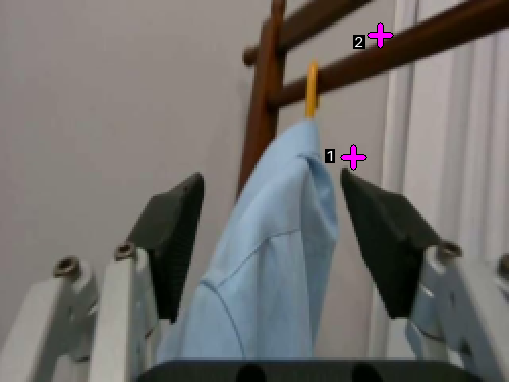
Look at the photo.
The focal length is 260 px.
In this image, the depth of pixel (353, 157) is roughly 605 mm.
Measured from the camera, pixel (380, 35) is 663 mm away.
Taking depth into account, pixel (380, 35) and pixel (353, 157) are 268 mm apart.
